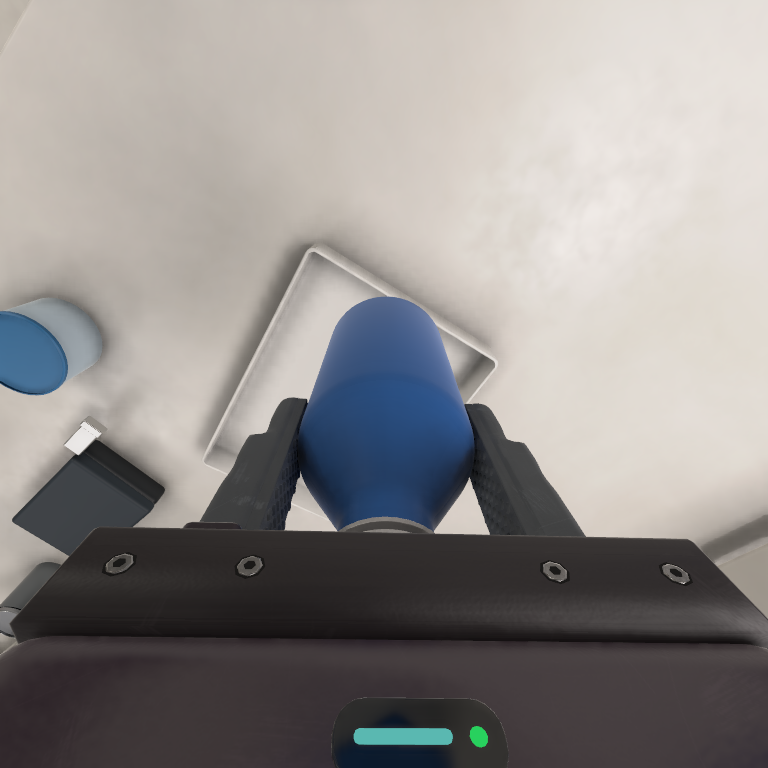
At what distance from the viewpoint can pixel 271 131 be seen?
432 millimetres

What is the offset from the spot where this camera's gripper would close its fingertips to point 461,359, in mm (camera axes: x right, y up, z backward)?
(103, 48, -377)

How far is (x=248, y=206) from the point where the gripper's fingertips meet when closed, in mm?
403

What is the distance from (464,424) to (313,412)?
0.05 m

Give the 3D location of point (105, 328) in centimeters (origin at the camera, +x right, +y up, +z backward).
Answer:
(-36.5, 7.3, -53.2)

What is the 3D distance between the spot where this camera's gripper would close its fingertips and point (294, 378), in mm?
413

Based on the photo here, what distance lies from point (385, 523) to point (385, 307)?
0.401ft

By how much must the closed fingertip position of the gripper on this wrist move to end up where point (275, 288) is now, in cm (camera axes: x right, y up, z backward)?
(-13.5, 13.4, -34.2)

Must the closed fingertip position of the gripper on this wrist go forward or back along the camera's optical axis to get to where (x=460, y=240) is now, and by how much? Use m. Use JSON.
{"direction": "forward", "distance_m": 0.314}

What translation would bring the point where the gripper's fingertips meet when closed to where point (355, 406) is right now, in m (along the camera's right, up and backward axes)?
(-0.009, 0.009, 0.042)

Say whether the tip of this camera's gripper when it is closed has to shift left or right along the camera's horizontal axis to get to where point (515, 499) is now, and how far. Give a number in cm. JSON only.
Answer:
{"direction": "right", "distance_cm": 3.4}

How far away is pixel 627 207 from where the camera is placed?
1.504ft

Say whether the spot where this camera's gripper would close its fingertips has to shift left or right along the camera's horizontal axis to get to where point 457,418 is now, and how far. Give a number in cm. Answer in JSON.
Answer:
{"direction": "right", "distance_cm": 2.3}

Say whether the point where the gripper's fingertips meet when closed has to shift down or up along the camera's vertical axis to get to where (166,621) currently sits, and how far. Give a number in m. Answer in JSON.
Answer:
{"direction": "down", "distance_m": 0.018}

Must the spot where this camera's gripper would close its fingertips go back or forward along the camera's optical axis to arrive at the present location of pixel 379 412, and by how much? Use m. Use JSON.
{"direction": "back", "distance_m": 0.044}

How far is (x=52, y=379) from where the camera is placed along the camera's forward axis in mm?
487

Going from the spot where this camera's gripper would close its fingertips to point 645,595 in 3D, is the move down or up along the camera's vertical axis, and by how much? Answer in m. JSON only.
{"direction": "down", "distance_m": 0.018}

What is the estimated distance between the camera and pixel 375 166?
1.458 feet

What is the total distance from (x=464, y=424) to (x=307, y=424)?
5.0cm

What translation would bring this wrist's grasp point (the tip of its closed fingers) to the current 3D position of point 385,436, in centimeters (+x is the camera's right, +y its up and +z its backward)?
(0.0, 0.1, 4.8)
